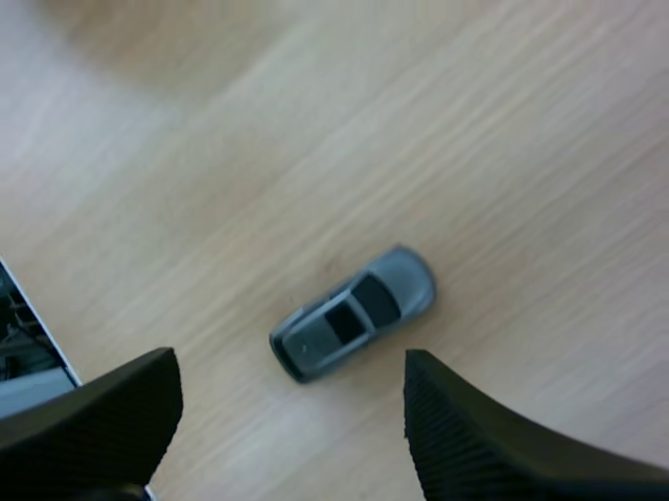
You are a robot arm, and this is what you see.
The z-distance from the camera to the small grey toy car is 6in.
Width-wise, the small grey toy car comes in at 1in.
